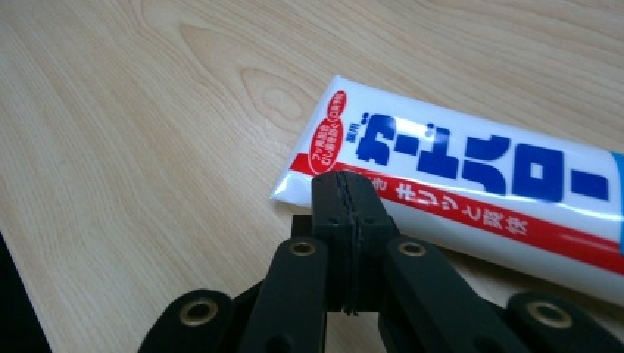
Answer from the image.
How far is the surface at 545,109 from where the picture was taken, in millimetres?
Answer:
130 mm
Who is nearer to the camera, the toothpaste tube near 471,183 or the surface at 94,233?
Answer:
the toothpaste tube near 471,183
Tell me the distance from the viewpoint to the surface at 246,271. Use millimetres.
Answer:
119 mm
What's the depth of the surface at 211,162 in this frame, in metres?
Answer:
0.142 m
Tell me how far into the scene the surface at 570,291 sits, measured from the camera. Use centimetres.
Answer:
8.5 cm
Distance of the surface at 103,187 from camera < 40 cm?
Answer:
yes
